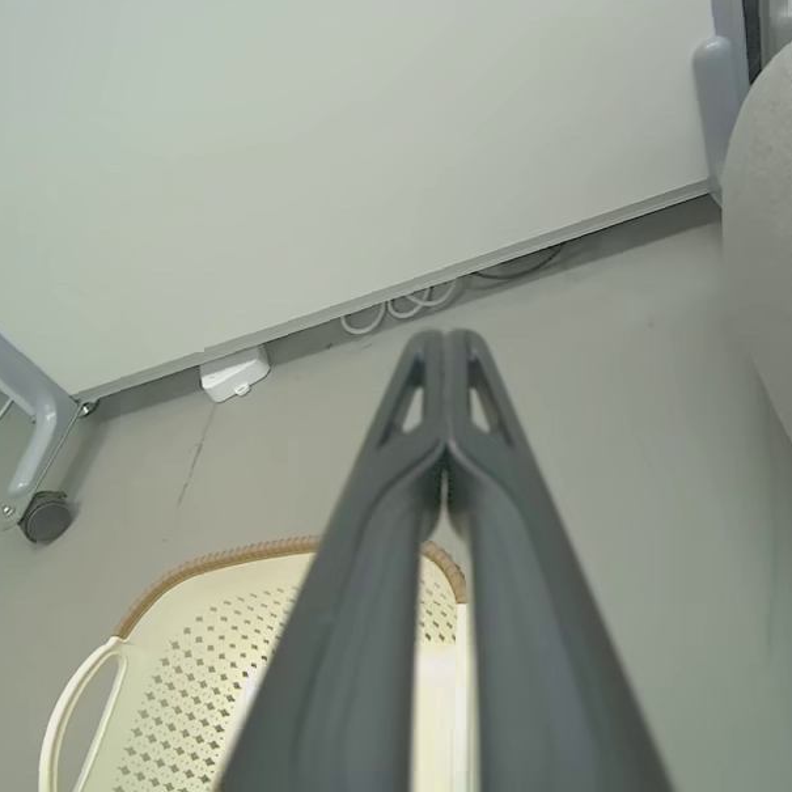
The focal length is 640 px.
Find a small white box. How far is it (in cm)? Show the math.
Position in the image: (237, 371)
Edges: (202, 386), (269, 364)
Size in the image = sqrt((269 - 202)^2 + (386 - 364)^2) = 71 px
Physical size: about 9.8 cm
Depth = focal length * physical size / size in the image = 640 * 9.8 / 71 = 88.3 cm
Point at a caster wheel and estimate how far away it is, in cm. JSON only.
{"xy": [45, 521], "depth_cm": 81.3}
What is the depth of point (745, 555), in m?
0.51
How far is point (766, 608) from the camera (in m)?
0.48
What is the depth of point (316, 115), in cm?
67.0
